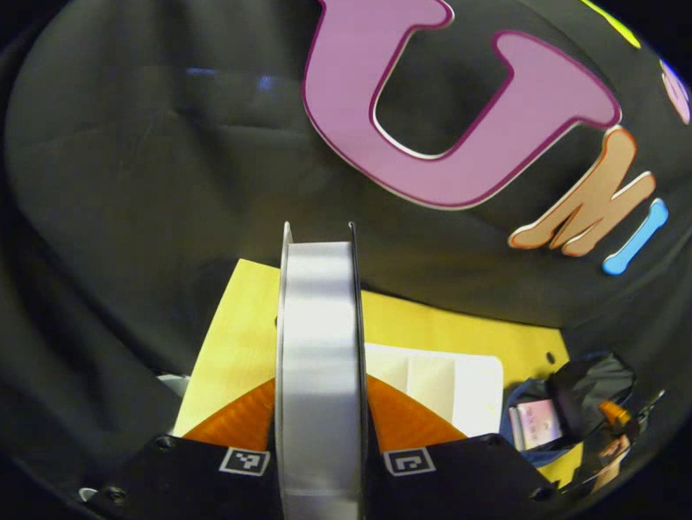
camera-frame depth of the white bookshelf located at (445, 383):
380mm
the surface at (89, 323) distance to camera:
333mm
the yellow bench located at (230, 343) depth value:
456mm
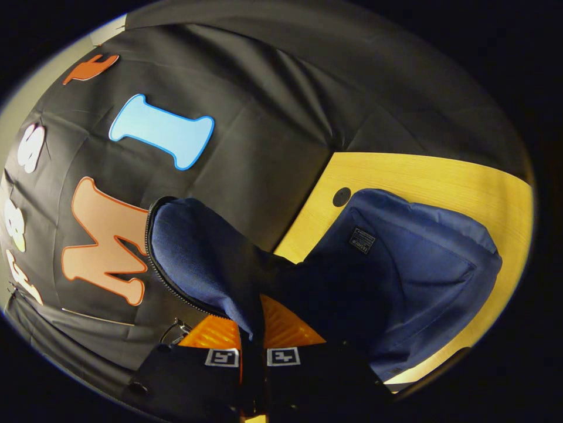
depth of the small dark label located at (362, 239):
262mm
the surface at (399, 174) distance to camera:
372mm
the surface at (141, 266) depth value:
415mm
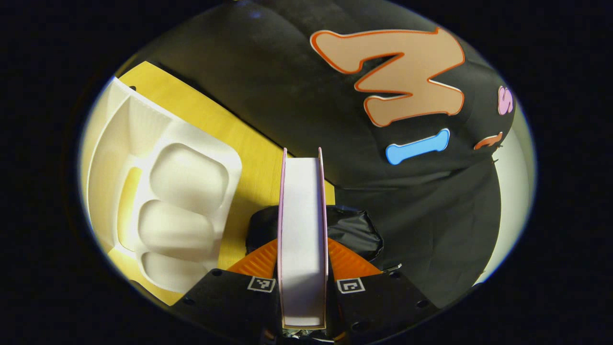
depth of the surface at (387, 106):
301mm
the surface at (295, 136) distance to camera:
468mm
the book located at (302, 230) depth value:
99mm
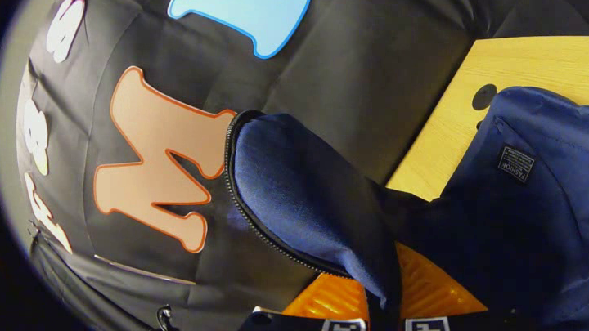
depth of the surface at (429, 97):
537mm
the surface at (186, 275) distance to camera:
667mm
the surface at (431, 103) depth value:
542mm
